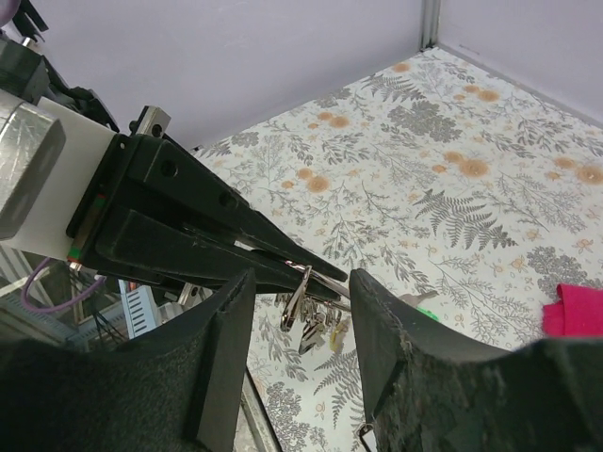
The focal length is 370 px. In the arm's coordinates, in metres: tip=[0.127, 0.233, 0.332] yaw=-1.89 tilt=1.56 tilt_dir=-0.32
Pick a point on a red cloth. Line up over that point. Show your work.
Red cloth: pixel (577, 315)
Where the gripper would land: (357, 436)
Gap right in the image ≈ 0.261 m
Gap up in the image ≈ 0.109 m
Image right, in the arm's axes = (cos(yaw), sin(yaw)) = (cos(-1.89), sin(-1.89)) = (-0.314, -0.949)
Image up, in the arm's axes = (-sin(yaw), cos(yaw)) = (0.949, -0.314)
Move = gap right × image right + gap up × image up = 0.261 × (-0.314, -0.949) + 0.109 × (0.949, -0.314) = (0.021, -0.282) m
Target = tip + move = (0.127, 0.233) + (0.021, -0.282) = (0.148, -0.049) m
Distance to move = √(0.021² + (-0.282)²) = 0.283 m
Lined up before moving (within 0.02 m)? 0.283 ≥ 0.02, so no
